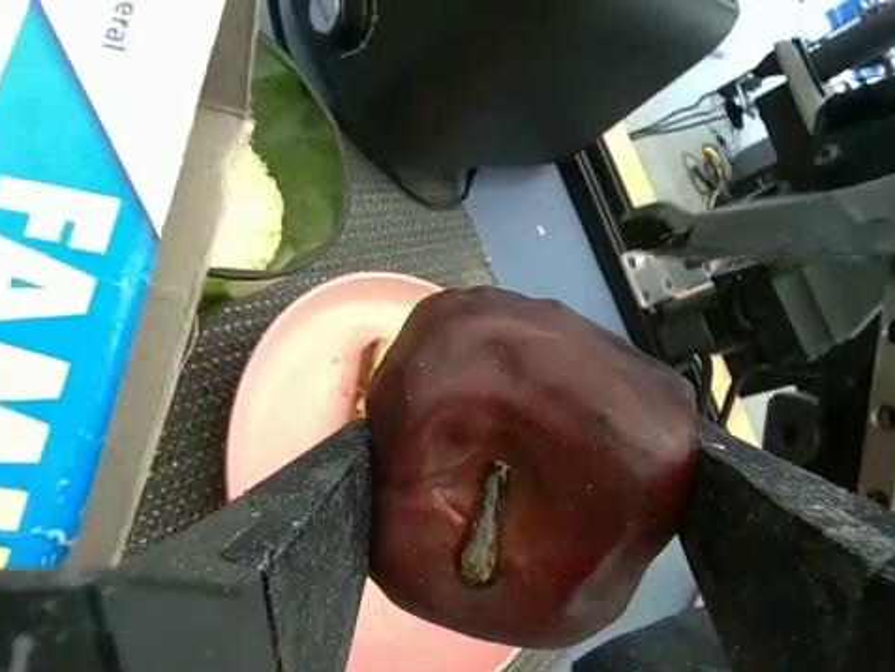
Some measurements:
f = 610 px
In the real world, how wide is the small red apple at (528, 481)? Round it. Use a full sentence.
In reality, the small red apple at (528, 481) is 0.05 metres wide.
What is the distance between the camera and the small red apple at (528, 481)? Round it. Use a full sentence.
In camera coordinates, the small red apple at (528, 481) has a depth of 0.09 metres.
